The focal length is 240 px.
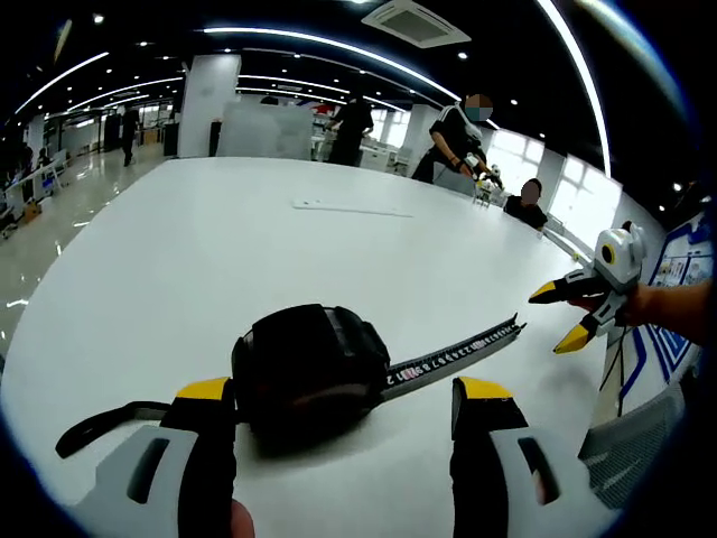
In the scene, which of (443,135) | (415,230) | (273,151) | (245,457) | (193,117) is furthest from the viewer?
(193,117)

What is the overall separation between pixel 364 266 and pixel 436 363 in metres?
0.17

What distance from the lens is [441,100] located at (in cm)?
409.4

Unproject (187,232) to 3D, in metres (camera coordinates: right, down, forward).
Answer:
(-0.245, -0.058, 0.283)

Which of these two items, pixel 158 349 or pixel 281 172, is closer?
pixel 158 349

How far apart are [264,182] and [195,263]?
1.304 ft

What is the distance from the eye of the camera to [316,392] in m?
0.09

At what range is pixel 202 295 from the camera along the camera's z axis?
7.90 inches

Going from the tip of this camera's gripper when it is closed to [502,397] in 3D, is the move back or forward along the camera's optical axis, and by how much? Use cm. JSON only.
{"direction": "back", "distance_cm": 4.0}

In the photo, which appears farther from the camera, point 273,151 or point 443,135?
point 443,135

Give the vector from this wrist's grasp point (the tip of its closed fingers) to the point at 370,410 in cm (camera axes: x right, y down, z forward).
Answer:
(0.8, 4.1, 3.3)

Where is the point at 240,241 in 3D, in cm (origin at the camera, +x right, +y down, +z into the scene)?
(-15.7, -4.2, 29.9)

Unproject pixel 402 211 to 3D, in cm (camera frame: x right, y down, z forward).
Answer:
(12.9, -16.2, 60.7)

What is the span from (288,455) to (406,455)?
8.0cm

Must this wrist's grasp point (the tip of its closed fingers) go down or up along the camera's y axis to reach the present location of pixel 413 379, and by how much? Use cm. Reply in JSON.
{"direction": "down", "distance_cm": 3.0}

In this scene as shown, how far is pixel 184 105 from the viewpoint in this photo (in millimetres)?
2475

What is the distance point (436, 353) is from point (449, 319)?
7.6 cm

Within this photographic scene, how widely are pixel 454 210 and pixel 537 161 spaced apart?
5142 mm

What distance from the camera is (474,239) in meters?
0.59

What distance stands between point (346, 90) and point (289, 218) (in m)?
6.20

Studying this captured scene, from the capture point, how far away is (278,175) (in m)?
0.64

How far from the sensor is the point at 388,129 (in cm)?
542.7

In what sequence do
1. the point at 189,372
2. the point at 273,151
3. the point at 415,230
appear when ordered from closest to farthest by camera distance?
the point at 189,372, the point at 415,230, the point at 273,151

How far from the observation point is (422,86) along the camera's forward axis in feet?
12.40

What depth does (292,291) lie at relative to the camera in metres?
0.24

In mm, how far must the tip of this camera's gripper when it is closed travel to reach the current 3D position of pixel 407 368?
83
